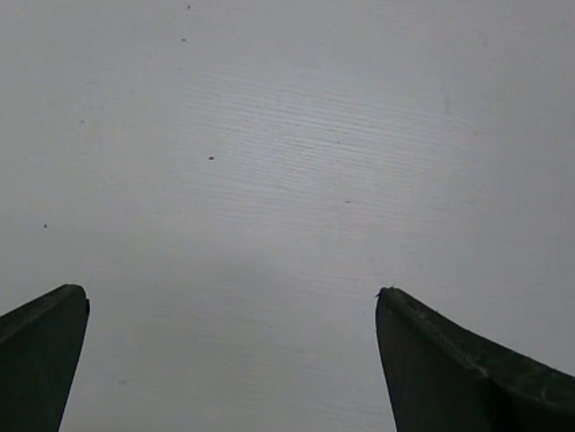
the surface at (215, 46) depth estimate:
41.1 centimetres
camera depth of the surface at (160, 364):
38.3 centimetres
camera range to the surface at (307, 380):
39.3 centimetres
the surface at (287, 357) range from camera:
39.3 centimetres
